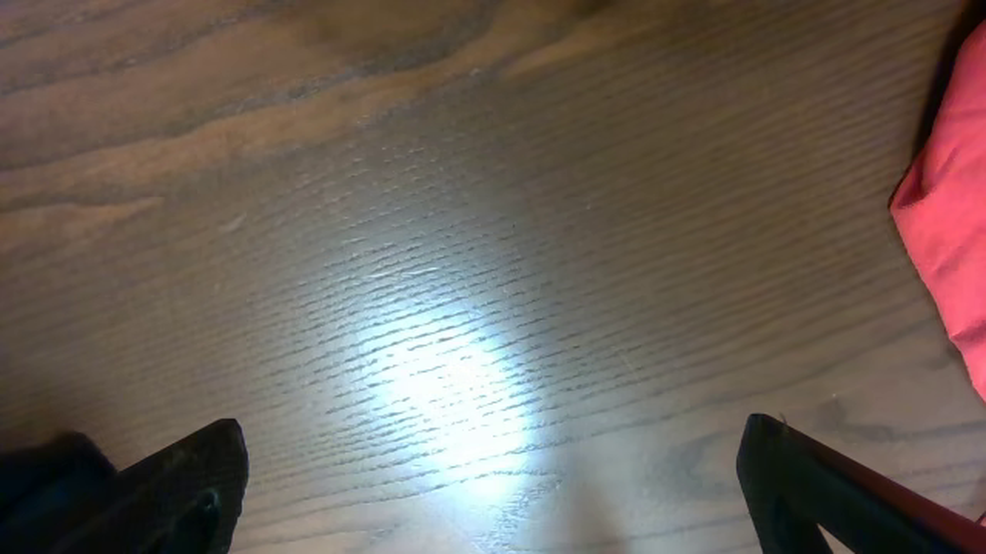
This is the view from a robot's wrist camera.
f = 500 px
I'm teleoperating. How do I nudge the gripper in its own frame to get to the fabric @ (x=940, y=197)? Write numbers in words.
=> right eighteen centimetres; up two centimetres; forward twelve centimetres
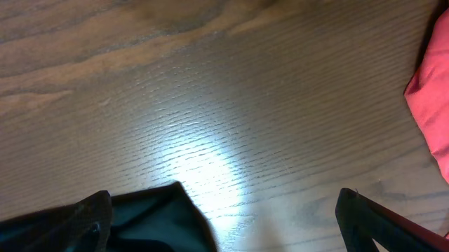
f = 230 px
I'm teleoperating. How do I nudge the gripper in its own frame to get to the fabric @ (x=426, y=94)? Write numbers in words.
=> right eighteen centimetres; up one centimetre; forward twelve centimetres
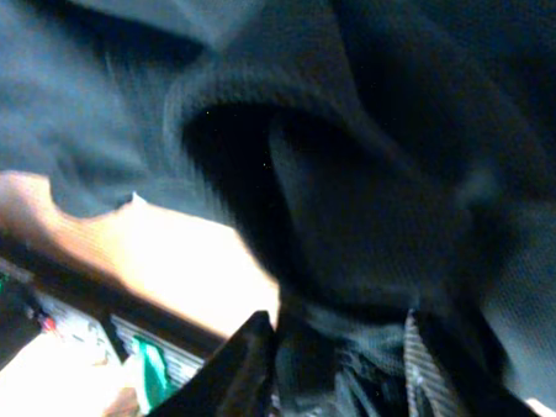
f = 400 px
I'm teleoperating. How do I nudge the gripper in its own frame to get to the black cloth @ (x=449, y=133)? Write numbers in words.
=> right three centimetres; up four centimetres; forward three centimetres
